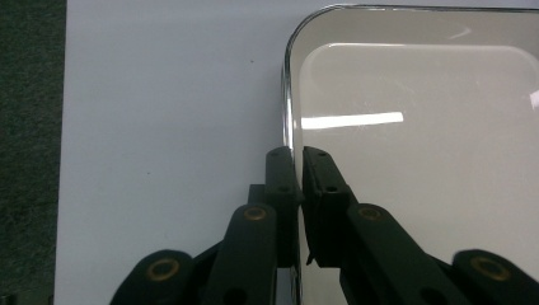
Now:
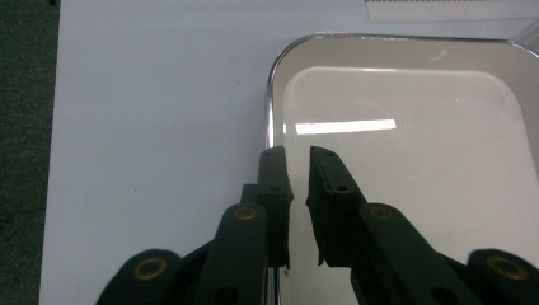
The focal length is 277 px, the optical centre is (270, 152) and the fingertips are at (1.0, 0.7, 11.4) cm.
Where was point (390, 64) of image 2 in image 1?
[413, 39]
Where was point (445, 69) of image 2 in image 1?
[472, 43]
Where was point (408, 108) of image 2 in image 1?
[430, 89]
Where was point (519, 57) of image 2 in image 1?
out of view
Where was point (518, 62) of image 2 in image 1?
out of view
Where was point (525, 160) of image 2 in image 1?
out of view
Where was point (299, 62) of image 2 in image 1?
[316, 38]
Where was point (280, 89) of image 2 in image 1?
[296, 70]
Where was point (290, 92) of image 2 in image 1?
[307, 70]
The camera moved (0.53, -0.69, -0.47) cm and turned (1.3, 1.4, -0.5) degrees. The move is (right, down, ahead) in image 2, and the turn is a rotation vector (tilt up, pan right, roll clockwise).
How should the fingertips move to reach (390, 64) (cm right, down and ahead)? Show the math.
Same point in image 1: (413, 39)
Lens distortion: small
With the camera's turn undone = (413, 39) rotated by (-1.3, -1.4, 0.5) degrees = (404, 49)
Disparity in y = 49 - 64 = -15 px
Pixels from centre = 49 - 152 = -103 px
Depth = (focal length * move down - pixels from centre * move ahead) / disparity = (277 * (-0.69) - (-103) * (-0.47)) / (-15) = (-191.13 - 48.41) / (-15) = -239.54 / (-15) = 16.0 cm
Right of the camera = (x - centre x) * depth / focal length = (390 - 270) * 16.0 / 277 = 6.9 cm
Down from the camera = (y - centre y) * depth / focal length = (64 - 152) * 16.0 / 277 = -5.1 cm
Offset = (right, down, depth) - fingertips = (6.9, -5.1, 16.0) - (1.0, 0.7, 11.4) = (5.9, -5.8, 4.6) cm
Between the fingers? no
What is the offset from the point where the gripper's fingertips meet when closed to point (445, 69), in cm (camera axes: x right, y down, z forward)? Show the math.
Same point in image 1: (472, 43)
Lens distortion: small
With the camera's turn undone = (472, 43) rotated by (-1.3, -1.4, 0.5) degrees = (461, 54)
Disparity in x = 461 - 445 = 16 px
Pixels from centre = 461 - 270 = 191 px
Depth = (focal length * move right - pixels from centre * move ahead) / disparity = (277 * 0.53 - 191 * (-0.47)) / 16 = (146.81 - (-89.77)) / 16 = 236.58 / 16 = 14.8 cm
Right of the camera ~ 9.5 cm
Down from the camera ~ -4.5 cm
Offset = (right, down, depth) - fingertips = (9.5, -4.5, 14.8) - (1.0, 0.7, 11.4) = (8.5, -5.2, 3.4) cm
Between the fingers? no
